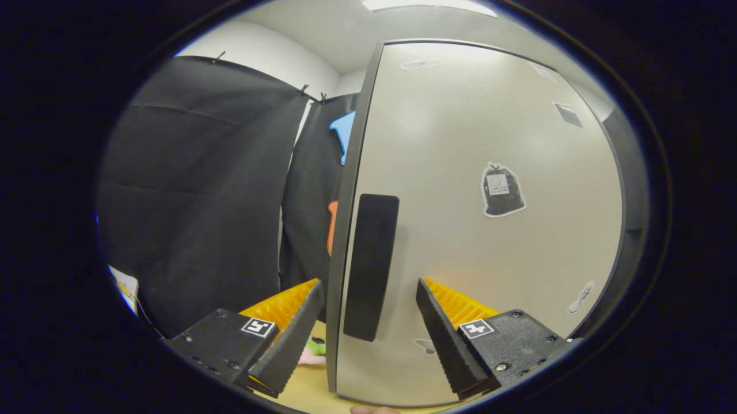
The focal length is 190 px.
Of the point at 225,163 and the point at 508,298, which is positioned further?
the point at 225,163

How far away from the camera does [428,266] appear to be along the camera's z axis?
5.69 inches

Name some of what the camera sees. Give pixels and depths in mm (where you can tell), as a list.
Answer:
- beige cabinet door (489, 230): 125 mm
- black vertical handle (371, 264)

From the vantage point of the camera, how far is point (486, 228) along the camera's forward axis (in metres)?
0.126

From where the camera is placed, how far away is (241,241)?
59.3 centimetres

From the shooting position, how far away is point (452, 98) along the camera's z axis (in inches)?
5.23

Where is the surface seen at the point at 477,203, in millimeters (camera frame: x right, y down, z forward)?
(89, -18, 129)

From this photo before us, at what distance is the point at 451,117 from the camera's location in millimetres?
135

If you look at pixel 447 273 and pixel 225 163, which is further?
pixel 225 163

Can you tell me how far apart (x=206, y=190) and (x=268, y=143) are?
0.327m

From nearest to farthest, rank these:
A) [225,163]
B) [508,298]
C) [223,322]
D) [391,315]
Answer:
[223,322] < [508,298] < [391,315] < [225,163]

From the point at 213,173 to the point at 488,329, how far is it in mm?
770

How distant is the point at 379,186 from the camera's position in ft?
0.533

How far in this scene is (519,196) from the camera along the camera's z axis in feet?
0.373

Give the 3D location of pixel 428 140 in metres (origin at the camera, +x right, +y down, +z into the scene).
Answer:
(0.056, -0.083, 0.145)

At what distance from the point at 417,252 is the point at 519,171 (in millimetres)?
120

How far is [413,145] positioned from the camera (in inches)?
5.93

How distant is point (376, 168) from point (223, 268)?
2.285 feet
